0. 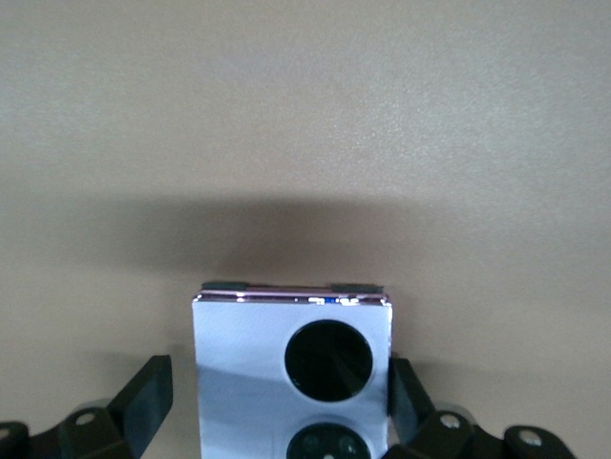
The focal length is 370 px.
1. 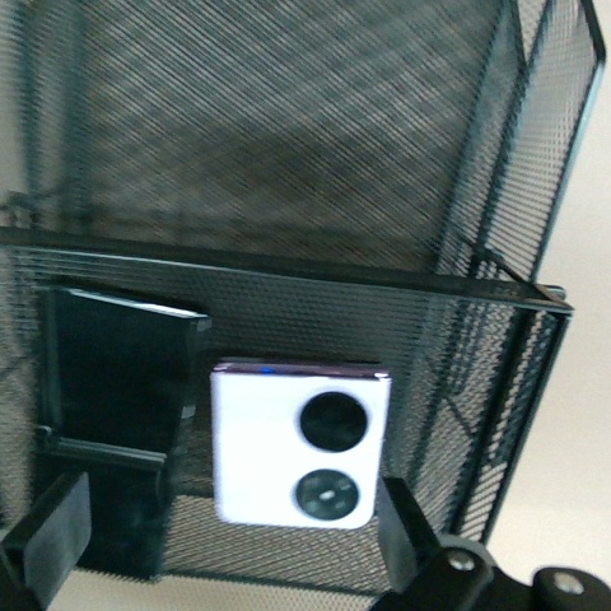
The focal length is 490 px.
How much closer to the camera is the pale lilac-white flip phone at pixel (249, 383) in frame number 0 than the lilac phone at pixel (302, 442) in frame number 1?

8.0 cm.

